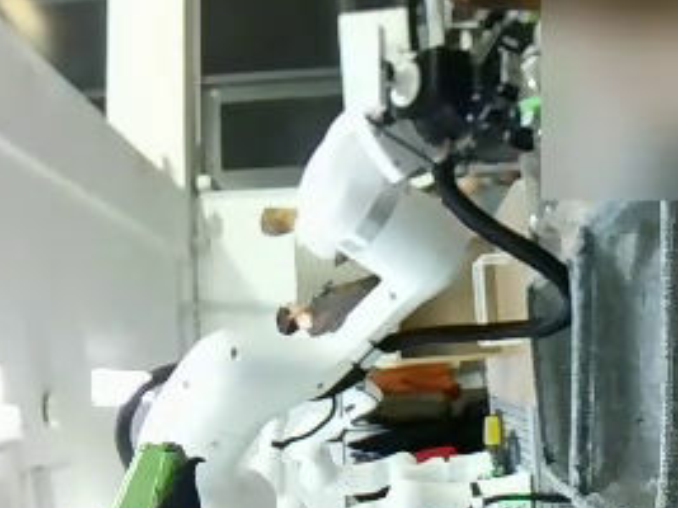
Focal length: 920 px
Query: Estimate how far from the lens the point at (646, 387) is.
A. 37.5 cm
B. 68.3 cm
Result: B. 68.3 cm
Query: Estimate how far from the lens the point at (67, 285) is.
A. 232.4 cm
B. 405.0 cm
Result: B. 405.0 cm
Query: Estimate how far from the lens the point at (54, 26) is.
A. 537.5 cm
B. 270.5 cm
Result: A. 537.5 cm
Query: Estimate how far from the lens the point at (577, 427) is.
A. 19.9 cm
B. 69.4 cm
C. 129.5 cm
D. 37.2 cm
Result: B. 69.4 cm
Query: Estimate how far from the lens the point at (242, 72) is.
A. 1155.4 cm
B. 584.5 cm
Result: B. 584.5 cm
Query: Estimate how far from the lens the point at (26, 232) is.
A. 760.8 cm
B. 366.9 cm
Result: B. 366.9 cm
